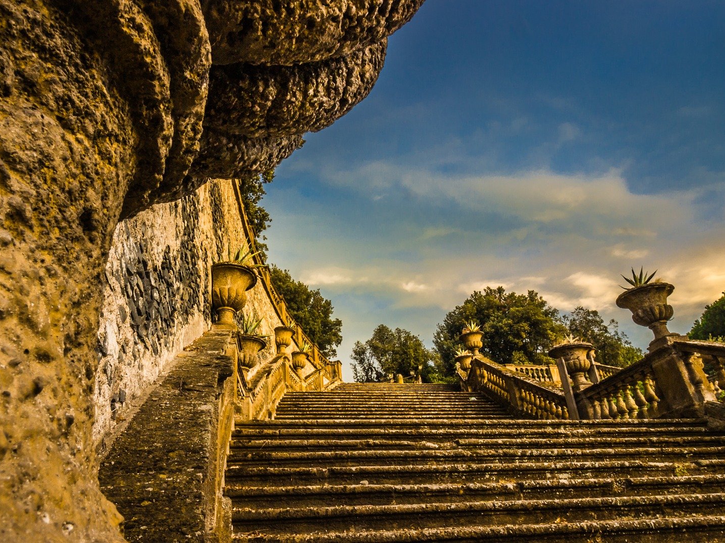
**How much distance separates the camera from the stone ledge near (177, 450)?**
3.68m

